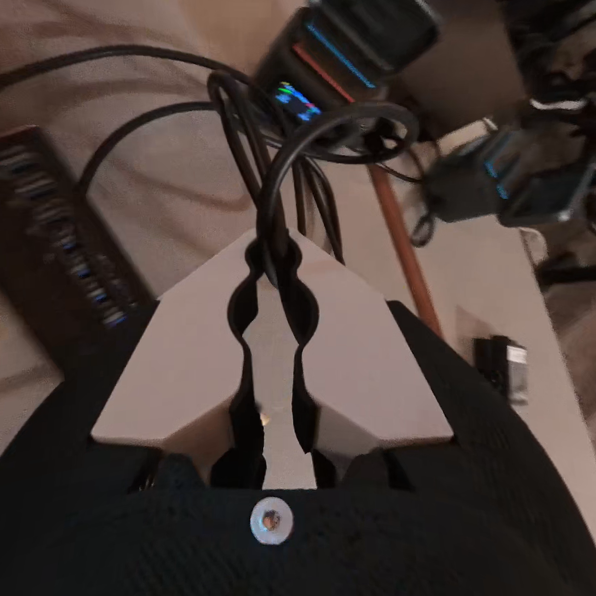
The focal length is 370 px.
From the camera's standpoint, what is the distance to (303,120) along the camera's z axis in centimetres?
23.4

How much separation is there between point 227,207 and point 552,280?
189.9 cm

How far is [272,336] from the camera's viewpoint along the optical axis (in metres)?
0.237

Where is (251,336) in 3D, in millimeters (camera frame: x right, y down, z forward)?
(-30, 23, 229)

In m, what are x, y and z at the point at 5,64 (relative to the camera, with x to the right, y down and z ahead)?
(-0.147, -0.117, 0.166)

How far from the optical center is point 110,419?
0.223 feet

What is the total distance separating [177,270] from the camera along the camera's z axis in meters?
0.207

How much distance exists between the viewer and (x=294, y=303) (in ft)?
0.357

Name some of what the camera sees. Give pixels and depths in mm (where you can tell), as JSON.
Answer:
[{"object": "black cable", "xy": [274, 184]}, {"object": "hub", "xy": [49, 228], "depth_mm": 155}]

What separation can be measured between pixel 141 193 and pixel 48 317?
0.083 m

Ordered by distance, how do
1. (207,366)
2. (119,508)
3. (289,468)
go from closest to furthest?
(119,508)
(207,366)
(289,468)

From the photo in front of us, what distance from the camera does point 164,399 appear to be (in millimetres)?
72

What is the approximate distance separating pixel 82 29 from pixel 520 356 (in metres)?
0.396

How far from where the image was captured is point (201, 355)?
8.1 centimetres

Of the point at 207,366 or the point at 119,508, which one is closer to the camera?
the point at 119,508

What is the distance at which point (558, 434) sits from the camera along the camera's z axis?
0.397 m

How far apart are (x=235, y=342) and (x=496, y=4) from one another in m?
0.370

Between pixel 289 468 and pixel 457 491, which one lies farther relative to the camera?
pixel 289 468
